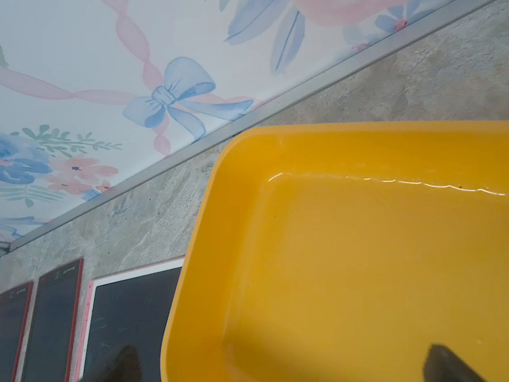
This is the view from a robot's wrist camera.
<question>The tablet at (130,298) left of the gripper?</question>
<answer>yes</answer>
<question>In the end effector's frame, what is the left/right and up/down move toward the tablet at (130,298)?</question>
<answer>left: 8.6 inches, then down: 9.0 inches</answer>
